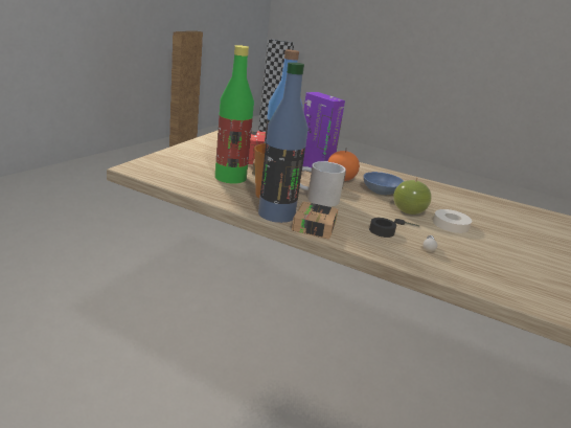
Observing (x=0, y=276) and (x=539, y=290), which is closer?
(x=539, y=290)

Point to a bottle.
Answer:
(284,152)

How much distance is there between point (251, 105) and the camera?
3.490ft

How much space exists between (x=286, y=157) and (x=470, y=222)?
1.348 feet

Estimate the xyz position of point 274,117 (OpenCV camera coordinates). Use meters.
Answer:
(-0.021, -0.179, 0.903)

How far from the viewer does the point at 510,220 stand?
1.127 m

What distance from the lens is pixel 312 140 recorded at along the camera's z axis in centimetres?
124.2

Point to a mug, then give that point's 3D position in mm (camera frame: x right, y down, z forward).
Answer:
(324, 183), at (81, -65, 1048)

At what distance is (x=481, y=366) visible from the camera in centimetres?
212.9

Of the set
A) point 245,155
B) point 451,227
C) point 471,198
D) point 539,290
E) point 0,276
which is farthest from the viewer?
point 0,276

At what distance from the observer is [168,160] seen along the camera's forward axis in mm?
1207

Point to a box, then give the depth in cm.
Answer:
(321,127), 120.8 cm

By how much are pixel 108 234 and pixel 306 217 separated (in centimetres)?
201.9

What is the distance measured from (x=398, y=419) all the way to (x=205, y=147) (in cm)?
118.8

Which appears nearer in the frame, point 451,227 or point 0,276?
point 451,227

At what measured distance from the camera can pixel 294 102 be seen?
35.04 inches

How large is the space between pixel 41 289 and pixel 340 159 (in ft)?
5.401

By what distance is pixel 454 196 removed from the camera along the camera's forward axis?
1221mm

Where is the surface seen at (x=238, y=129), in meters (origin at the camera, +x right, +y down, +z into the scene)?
(-0.103, -0.187, 1.068)

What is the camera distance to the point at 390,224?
0.992 metres
